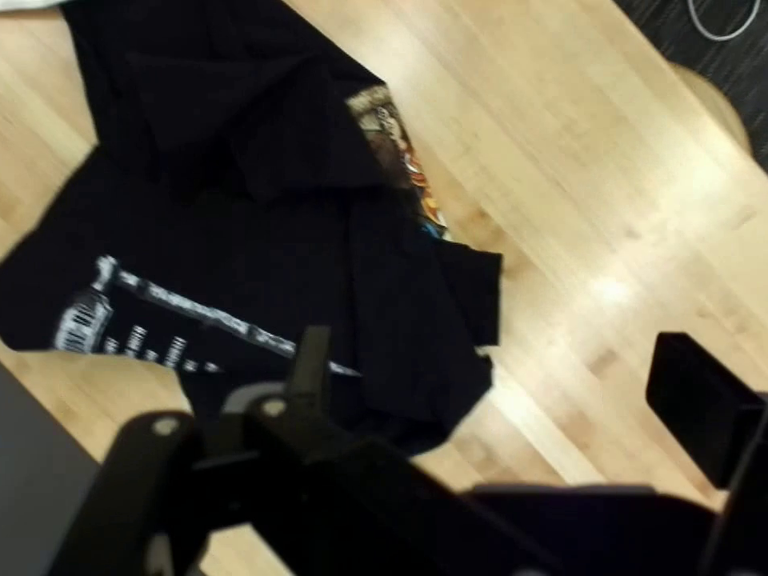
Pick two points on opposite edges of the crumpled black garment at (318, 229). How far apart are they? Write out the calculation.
True span ≈ 35.4 cm
Edge pixels: (84, 163), (500, 282)
Span in the image = sqrt((500 - 84)^2 + (282 - 163)^2) = 433 px
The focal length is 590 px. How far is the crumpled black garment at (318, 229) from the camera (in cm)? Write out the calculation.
Distance from the camera = focal length * true span / span in the image = 590 * 35.4 / 433 = 48.2 cm
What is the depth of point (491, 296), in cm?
44.2
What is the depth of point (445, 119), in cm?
48.1
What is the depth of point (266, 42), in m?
0.476
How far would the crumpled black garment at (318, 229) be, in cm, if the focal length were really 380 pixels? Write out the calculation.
Distance from the camera = focal length * true span / span in the image = 380 * 35.4 / 433 = 31.1 cm
